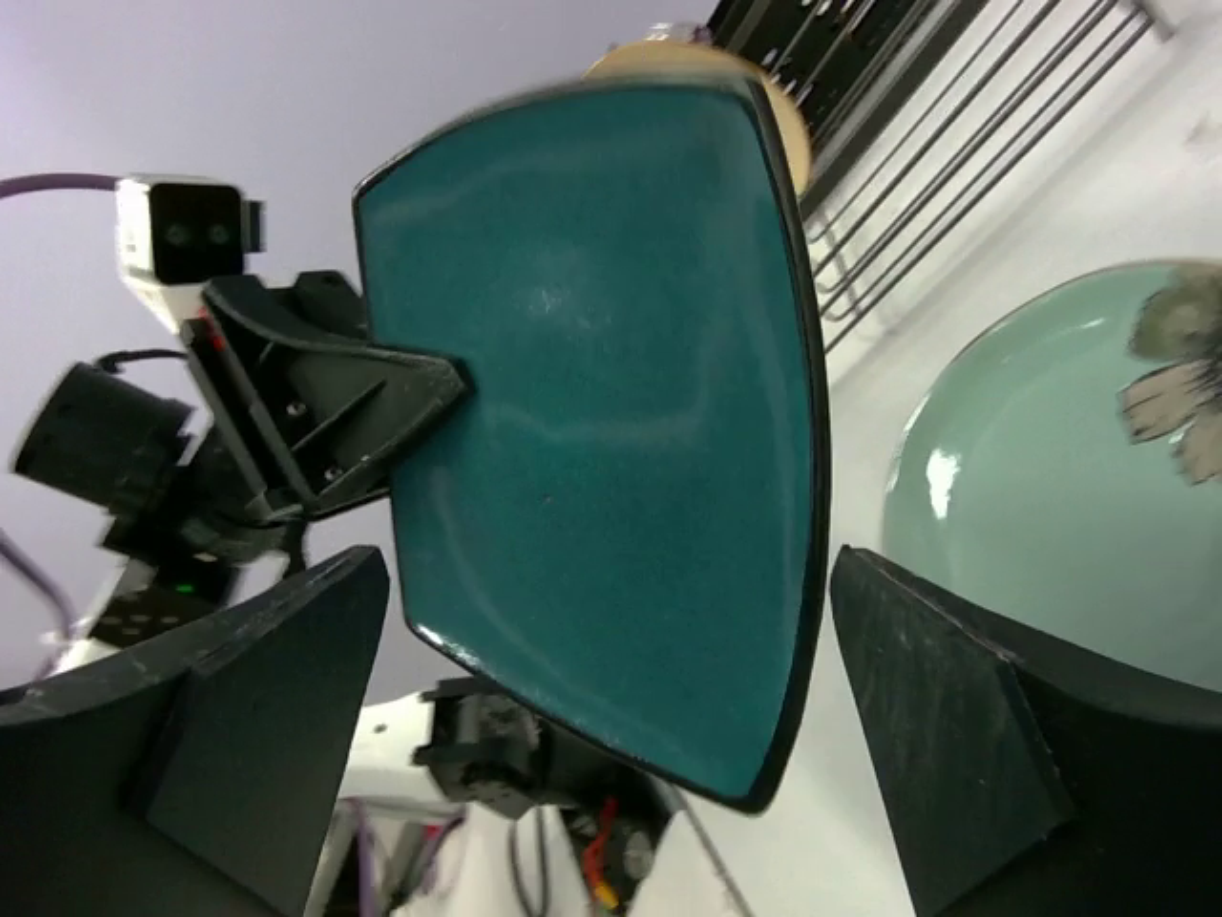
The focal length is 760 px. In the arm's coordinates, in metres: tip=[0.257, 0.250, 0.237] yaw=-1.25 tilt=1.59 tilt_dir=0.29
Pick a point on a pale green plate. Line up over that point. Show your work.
Pale green plate: at (1054, 495)
Spot straight below the gripper: (792, 622)
Error right in the picture ≈ -0.016 m (measured in the arm's xy plane; from this camera angle, the point appears right of the landing spot)
Error up in the picture ≈ 0.124 m
Picture right, in the arm's axes = (cos(yaw), sin(yaw)) = (cos(-1.25), sin(-1.25)) = (0.315, -0.949)
Picture up, in the arm's axes = (-sin(yaw), cos(yaw)) = (0.949, 0.315)
Move = error right · picture right + error up · picture up = -0.016 · (0.315, -0.949) + 0.124 · (0.949, 0.315) = (0.113, 0.054) m
New position = tip + move = (0.257, 0.250) + (0.113, 0.054) = (0.370, 0.304) m
Distance to move = √(0.113² + 0.054²) = 0.125 m
Lined up already (within 0.02 m)? 0.125 ≥ 0.02, so no
